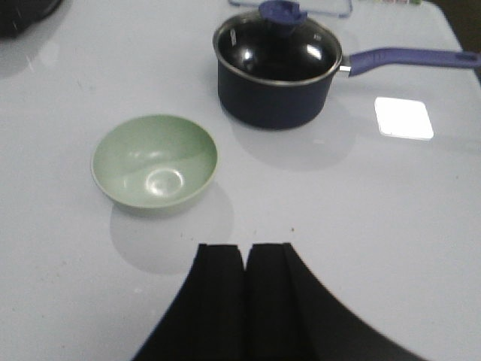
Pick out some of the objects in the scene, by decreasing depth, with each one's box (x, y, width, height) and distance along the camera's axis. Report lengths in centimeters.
1. white square: [375, 97, 59, 43], 55.2 cm
2. dark blue saucepan: [213, 0, 268, 129], 48.1 cm
3. black object: [218, 62, 116, 67], 48.0 cm
4. green bowl: [91, 115, 127, 99], 47.0 cm
5. black object: [134, 244, 288, 117], 8.6 cm

